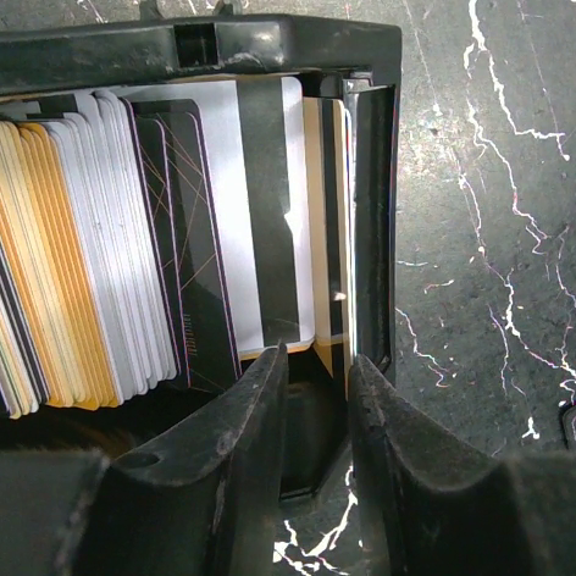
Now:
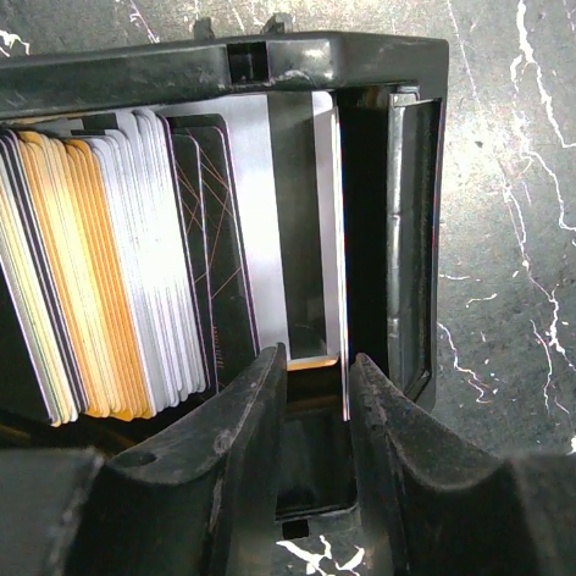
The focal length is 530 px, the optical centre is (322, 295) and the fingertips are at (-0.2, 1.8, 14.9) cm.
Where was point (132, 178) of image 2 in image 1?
[94, 163]
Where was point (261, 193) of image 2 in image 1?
[231, 180]
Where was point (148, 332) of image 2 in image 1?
[114, 321]
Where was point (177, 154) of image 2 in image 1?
[142, 138]
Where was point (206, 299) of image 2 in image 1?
[175, 287]
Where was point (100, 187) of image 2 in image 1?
[59, 171]
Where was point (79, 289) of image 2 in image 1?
[38, 278]
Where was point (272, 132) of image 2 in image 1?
[242, 117]
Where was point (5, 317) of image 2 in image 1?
out of view
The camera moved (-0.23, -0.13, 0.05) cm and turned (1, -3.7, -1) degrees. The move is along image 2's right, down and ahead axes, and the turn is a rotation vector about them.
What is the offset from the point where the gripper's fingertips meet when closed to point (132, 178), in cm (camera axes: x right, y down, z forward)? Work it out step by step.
Same point in image 1: (94, 163)
Lens distortion: small
Without the rotation = (94, 163) rotated by (-1, 3.7, 1) degrees = (137, 172)
Parallax in y = 172 - 178 = -6 px, too small to triangulate
Depth ≈ 13.5 cm
Right of the camera = (x - centre x) * depth / focal length = (132 - 322) * 13.5 / 530 = -4.8 cm
Down from the camera = (y - centre y) * depth / focal length = (178 - 295) * 13.5 / 530 = -3.0 cm
Offset = (right, down, depth) - fingertips = (-4.8, -3.0, 13.5) - (-0.2, 1.8, 14.9) = (-4.6, -4.8, -1.4) cm
Between the fingers? no
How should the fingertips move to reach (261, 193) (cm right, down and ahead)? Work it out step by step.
Same point in image 1: (231, 180)
Lens distortion: small
Without the rotation = (231, 180) rotated by (-1, 3.7, 1) degrees = (268, 189)
Parallax in x = 268 - 261 = 7 px, too small to triangulate
Depth ≈ 13.9 cm
Right of the camera = (x - centre x) * depth / focal length = (261 - 322) * 13.9 / 530 = -1.6 cm
Down from the camera = (y - centre y) * depth / focal length = (193 - 295) * 13.9 / 530 = -2.7 cm
Offset = (right, down, depth) - fingertips = (-1.6, -2.7, 13.9) - (-0.2, 1.8, 14.9) = (-1.4, -4.5, -1.0) cm
Between the fingers? no
